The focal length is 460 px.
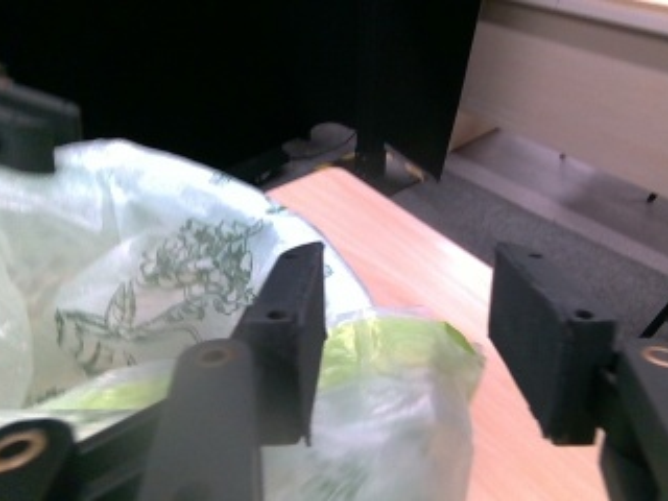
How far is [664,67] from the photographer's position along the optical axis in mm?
1151

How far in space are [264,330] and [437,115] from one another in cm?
151.6

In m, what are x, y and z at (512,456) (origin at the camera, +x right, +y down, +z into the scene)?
(0.142, 0.164, 0.350)

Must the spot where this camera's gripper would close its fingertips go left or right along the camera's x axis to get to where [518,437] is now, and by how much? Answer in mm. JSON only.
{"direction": "right", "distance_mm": 135}

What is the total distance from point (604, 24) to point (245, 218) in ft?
4.79

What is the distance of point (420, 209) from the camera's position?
1.72 metres

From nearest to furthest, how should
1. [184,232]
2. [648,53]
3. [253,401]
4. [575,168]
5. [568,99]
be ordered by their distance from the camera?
[253,401], [184,232], [648,53], [568,99], [575,168]

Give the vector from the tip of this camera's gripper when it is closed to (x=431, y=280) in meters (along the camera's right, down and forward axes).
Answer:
(0.092, 0.028, 0.391)

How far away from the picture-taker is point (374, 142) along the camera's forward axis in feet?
5.75

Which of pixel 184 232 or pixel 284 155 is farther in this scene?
pixel 284 155

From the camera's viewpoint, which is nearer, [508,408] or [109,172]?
[109,172]

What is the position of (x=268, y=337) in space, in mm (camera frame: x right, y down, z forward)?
(-11, 15, 78)

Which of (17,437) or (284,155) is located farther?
(284,155)

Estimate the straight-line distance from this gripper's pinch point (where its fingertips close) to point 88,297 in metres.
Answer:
0.15

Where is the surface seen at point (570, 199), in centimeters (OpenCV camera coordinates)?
(94.7, -20.5, 174.0)

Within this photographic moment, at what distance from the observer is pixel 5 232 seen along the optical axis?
0.652 feet

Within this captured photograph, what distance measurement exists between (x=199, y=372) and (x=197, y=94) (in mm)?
1555

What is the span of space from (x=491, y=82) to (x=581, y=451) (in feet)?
5.04

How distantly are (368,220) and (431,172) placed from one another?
1.12 metres

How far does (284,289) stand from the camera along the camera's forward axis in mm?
89

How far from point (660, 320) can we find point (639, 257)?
1.709 feet

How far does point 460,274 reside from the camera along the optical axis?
0.51m

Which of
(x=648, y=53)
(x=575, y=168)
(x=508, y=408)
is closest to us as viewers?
(x=508, y=408)

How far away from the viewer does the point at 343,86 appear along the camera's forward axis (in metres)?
1.82

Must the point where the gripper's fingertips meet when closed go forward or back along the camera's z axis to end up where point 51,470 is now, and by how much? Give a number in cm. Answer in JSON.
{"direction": "back", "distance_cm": 5.4}

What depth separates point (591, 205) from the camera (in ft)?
5.58

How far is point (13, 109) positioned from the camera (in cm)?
20.7
